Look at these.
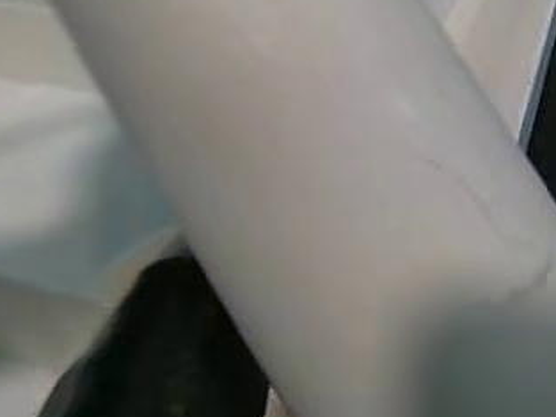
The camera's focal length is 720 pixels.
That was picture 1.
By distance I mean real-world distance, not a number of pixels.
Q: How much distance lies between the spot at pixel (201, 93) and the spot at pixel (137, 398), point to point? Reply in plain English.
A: The direct distance between the spot at pixel (201, 93) and the spot at pixel (137, 398) works out to 1 inch.
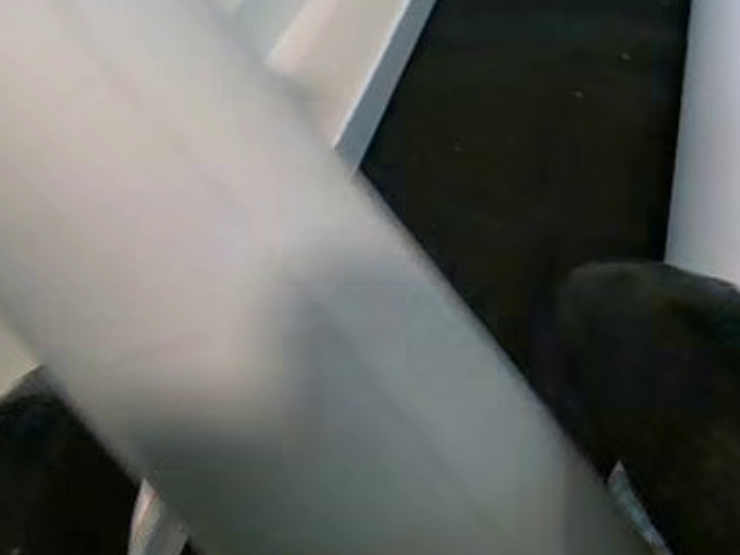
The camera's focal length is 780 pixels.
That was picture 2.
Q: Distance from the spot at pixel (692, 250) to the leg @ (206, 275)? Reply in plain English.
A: As the crow flies, the leg @ (206, 275) to the spot at pixel (692, 250) is 7 inches.
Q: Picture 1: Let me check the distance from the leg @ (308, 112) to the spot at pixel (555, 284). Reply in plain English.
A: Between the leg @ (308, 112) and the spot at pixel (555, 284), the distance is 1 inch.
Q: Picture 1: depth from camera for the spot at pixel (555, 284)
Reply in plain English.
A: The depth of the spot at pixel (555, 284) is 3 inches.
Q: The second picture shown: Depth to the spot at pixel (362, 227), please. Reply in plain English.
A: Along the camera's viewing axis, the spot at pixel (362, 227) is 3 inches out.
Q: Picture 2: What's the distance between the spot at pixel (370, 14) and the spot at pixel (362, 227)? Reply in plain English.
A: The segment joining the spot at pixel (370, 14) and the spot at pixel (362, 227) has a length of 9 inches.
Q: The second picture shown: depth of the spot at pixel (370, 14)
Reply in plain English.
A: The range from the camera to the spot at pixel (370, 14) is 11 inches.
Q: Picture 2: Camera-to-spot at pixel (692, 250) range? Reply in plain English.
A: The depth of the spot at pixel (692, 250) is 8 inches.
